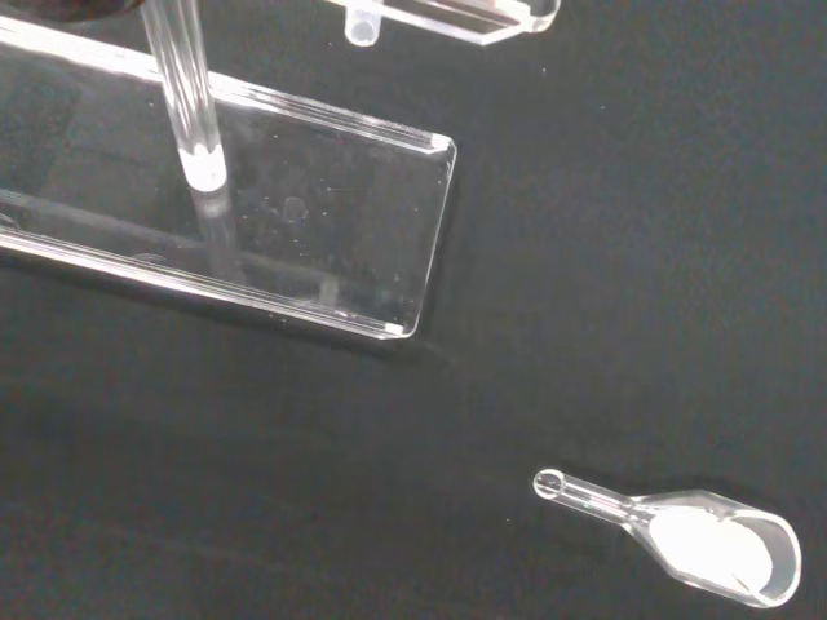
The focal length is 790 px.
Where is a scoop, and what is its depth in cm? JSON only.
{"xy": [733, 549], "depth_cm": 31.1}
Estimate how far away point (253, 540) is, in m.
0.294
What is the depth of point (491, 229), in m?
0.350
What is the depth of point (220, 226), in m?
0.330
